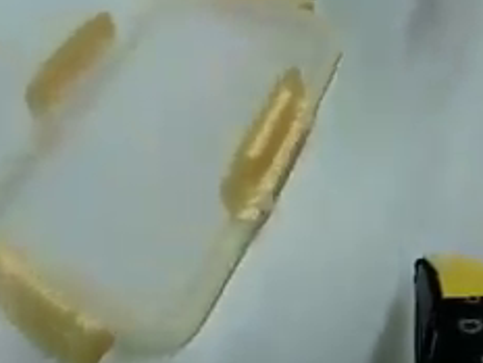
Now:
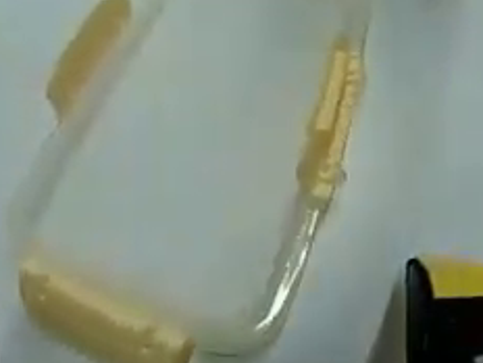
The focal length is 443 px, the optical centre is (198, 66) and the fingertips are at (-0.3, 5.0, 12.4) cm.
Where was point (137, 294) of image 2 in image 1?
[72, 286]
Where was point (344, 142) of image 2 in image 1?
[283, 174]
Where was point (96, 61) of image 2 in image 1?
[76, 77]
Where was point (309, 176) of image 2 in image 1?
[235, 200]
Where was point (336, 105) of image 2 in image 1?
[276, 137]
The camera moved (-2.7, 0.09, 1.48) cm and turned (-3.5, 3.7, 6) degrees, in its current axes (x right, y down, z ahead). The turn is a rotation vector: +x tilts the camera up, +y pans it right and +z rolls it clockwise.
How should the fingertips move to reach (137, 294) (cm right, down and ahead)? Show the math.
In image 1: (72, 286)
Lens distortion: too large to triangulate
Estimated depth ≈ 13.6 cm
Right of the camera ≈ -2.1 cm
Down from the camera ≈ 7.8 cm
From the fingertips = (right, down, depth) - fingertips = (-2.1, 7.8, 13.6) - (-0.3, 5.0, 12.4) = (-1.8, 2.8, 1.2) cm
Would closing now pinch that exact spot? no
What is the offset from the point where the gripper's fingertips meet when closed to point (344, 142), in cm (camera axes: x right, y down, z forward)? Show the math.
In image 1: (283, 174)
Lens distortion: small
Without the rotation = (283, 174) rotated by (3.5, -3.7, -6) degrees = (262, 137)
Shift in x = 262 - 344 = -82 px
Pixels from centre = 262 - 198 = 64 px
Depth = (focal length · move right - pixels from centre · move ahead) / shift = (443 · (-2.7) - 64 · 1.48) / (-82) = (-1196.1 - 94.72) / (-82) = -1290.82 / (-82) = 15.7 cm
Right of the camera ≈ 5.4 cm
Down from the camera ≈ 2.8 cm
From the fingertips = (right, down, depth) - fingertips = (5.4, 2.8, 15.7) - (-0.3, 5.0, 12.4) = (5.7, -2.2, 3.3) cm
Would closing now pinch that exact spot? no
